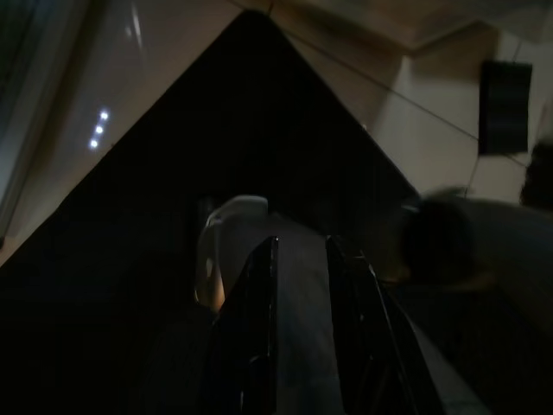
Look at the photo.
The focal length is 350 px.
Which of these two is further from the camera: the spot at pixel (211, 45), the spot at pixel (21, 229)?
Answer: spot at pixel (211, 45)
Which of these two is further from the camera: the spot at pixel (418, 357), the spot at pixel (34, 192)?
Answer: spot at pixel (34, 192)
How far back from the lens is the spot at pixel (22, 204)? Answer in inches. Leave out the unit.
Answer: 19.6
Say the depth of the spot at pixel (193, 53). Answer in inches. Leave out the unit.
Answer: 22.2
Could you estimate how far the spot at pixel (80, 156) is from the camera? Answer in inches. Leave out the unit.
Answer: 20.4
What distance separates the spot at pixel (418, 357) from the spot at pixel (193, 53)? Answer in inches. Leave out the unit.
Answer: 23.4
Find the real distance, not the image one, between the spot at pixel (80, 156) and the spot at pixel (34, 192). Answer in inches. Leave out the unit.
Answer: 3.2
